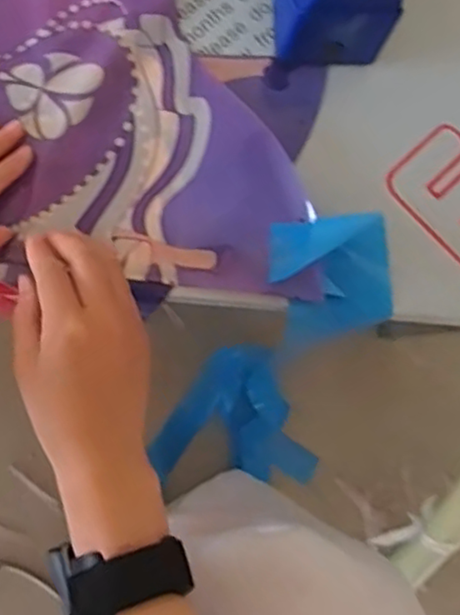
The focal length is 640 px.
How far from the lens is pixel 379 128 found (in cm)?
47.2

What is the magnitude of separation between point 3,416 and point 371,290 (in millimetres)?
576

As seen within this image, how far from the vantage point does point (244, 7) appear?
45.4 cm

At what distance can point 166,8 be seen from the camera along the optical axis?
44.3 centimetres

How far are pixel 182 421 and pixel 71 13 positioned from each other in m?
0.567

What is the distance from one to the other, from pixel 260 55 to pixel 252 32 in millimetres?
19

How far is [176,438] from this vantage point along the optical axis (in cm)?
87.5

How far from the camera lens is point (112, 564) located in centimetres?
33.4

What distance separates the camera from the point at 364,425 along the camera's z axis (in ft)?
3.028

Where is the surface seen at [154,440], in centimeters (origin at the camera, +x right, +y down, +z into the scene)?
(-10.4, 16.5, 87.2)

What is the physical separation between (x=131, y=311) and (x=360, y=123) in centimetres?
22.7

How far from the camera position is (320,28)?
0.401 m

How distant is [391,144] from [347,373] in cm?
51.9

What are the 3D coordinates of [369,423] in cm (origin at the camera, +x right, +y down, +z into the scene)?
(17.2, 14.0, 92.0)

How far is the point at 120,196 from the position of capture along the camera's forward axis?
427mm

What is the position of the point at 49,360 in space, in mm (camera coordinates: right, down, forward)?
(-99, 28, 349)

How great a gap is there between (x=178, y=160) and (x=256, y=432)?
20.12 inches

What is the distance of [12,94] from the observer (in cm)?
42.4
